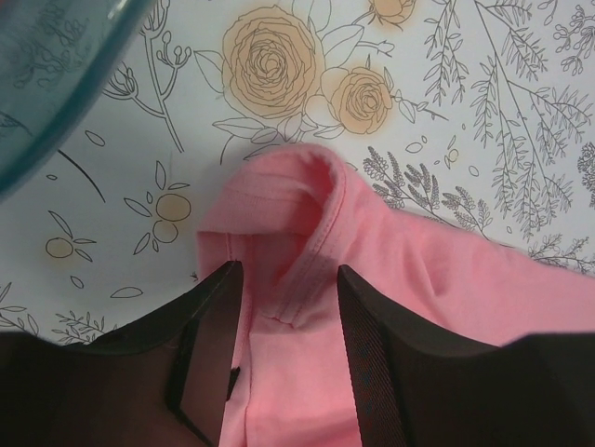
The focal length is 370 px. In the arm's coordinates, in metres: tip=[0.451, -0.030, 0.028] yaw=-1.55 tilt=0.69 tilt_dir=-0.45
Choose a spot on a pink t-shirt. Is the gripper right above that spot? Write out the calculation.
Pink t-shirt: pixel (296, 216)
Going straight down, the gripper lands at: (286, 271)
Error right in the picture ≈ 0.003 m
Error up in the picture ≈ 0.023 m
Picture right, in the arm's axes = (cos(yaw), sin(yaw)) = (cos(-1.55), sin(-1.55)) = (0.021, -1.000)
Picture up, in the arm's axes = (-sin(yaw), cos(yaw)) = (1.000, 0.021)
Move = error right · picture right + error up · picture up = 0.003 · (0.021, -1.000) + 0.023 · (1.000, 0.021) = (0.023, -0.003) m
Goal = tip + move = (0.451, -0.030) + (0.023, -0.003) = (0.474, -0.033) m
Length of the move = √(0.023² + (-0.003)²) = 0.023 m
Lined up (within 0.02 m)? 0.023 ≥ 0.02, so no
